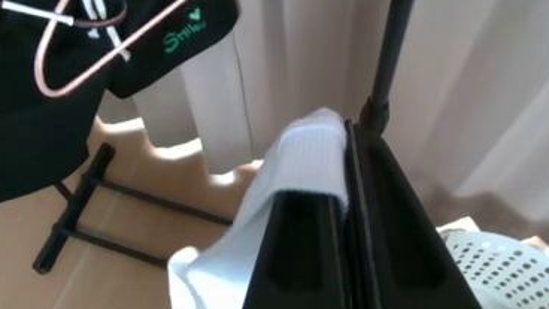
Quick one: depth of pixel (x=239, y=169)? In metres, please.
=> Around 1.46 metres
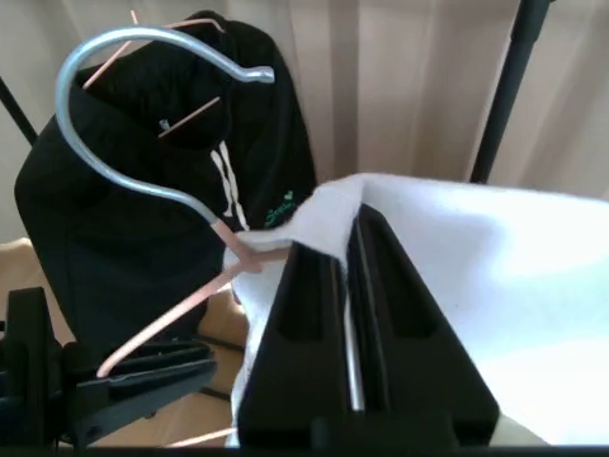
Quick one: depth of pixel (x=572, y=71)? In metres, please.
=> Around 0.64 metres
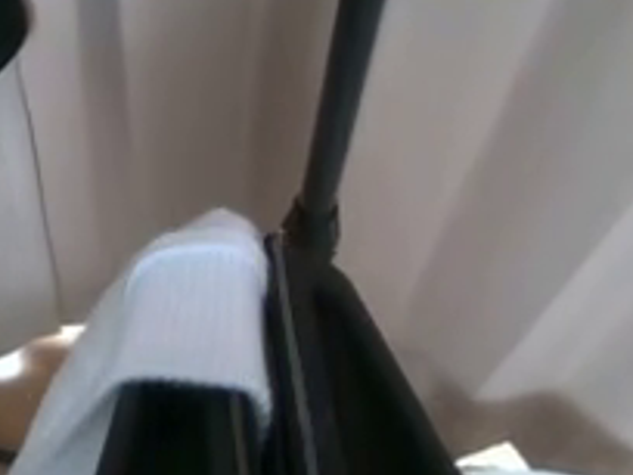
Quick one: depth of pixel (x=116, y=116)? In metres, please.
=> Around 0.91 metres
